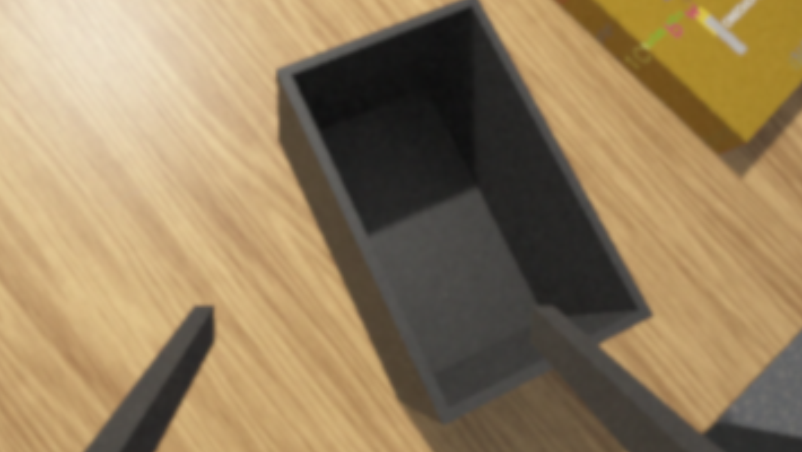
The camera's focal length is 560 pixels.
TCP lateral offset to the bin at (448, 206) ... right by 4.5 cm
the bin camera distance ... 27.2 cm
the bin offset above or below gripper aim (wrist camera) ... up by 1.0 cm
